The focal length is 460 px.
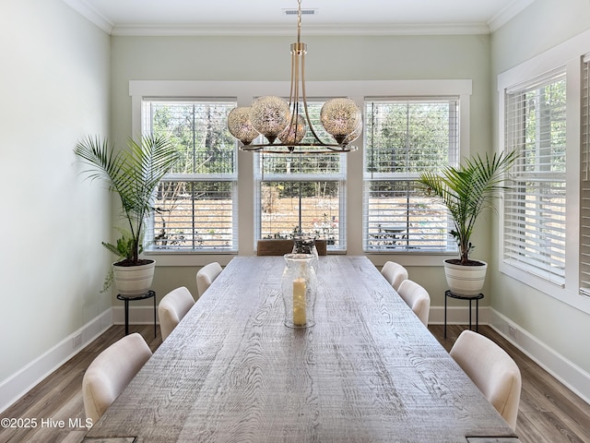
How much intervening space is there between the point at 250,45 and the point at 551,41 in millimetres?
2507

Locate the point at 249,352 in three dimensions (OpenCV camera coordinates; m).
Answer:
(-0.16, 0.45, 1.59)

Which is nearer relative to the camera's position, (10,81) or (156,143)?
(10,81)

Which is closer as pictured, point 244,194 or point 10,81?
point 10,81

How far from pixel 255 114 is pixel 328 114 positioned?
39cm

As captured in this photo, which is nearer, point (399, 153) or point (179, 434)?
point (179, 434)

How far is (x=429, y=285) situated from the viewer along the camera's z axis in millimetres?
4410

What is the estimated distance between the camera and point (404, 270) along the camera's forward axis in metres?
2.90

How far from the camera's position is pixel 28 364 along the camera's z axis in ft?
9.92

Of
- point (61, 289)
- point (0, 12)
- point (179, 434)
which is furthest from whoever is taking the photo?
point (61, 289)

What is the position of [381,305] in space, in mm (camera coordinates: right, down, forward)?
(418, 405, 2209)

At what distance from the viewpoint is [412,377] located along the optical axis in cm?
137

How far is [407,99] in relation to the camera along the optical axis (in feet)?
14.1

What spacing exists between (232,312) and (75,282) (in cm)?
220

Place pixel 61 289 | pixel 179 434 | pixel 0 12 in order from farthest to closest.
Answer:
pixel 61 289
pixel 0 12
pixel 179 434

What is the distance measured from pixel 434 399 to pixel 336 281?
154cm

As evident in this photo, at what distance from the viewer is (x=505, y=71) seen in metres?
3.95

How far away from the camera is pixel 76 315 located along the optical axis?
3.72 meters

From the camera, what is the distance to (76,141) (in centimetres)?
369

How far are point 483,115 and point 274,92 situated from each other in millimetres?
1987

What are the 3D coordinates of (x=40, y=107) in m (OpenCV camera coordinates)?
(-1.76, -0.79, 3.14)

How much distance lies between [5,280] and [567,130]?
12.3ft

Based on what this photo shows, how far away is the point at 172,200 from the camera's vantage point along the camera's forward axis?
441 cm
